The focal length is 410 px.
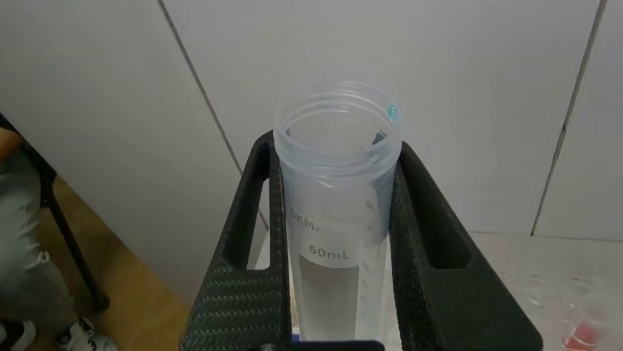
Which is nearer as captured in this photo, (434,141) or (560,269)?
(434,141)

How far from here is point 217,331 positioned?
0.068 meters

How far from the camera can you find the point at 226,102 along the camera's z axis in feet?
1.635

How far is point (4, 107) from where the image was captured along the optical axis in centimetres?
64.1

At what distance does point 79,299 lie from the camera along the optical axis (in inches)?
66.51

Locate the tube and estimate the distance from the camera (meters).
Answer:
[337, 185], 0.103 meters

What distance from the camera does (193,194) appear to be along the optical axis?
709mm

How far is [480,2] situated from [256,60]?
0.746ft

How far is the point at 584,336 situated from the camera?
17.59 inches

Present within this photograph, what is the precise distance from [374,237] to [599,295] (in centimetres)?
54.9

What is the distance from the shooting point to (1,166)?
1265 mm

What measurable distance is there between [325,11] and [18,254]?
117.4cm

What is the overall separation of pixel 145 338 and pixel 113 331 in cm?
15.7

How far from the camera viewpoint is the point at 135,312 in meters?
1.605

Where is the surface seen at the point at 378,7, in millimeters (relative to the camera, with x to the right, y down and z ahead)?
(61, -152, 363)

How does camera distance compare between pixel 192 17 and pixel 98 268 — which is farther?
pixel 98 268

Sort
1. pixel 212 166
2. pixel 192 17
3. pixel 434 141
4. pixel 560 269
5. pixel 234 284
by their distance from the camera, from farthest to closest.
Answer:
pixel 212 166 → pixel 560 269 → pixel 434 141 → pixel 192 17 → pixel 234 284

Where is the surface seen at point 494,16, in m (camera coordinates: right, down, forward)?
(0.158, -0.137, 0.348)
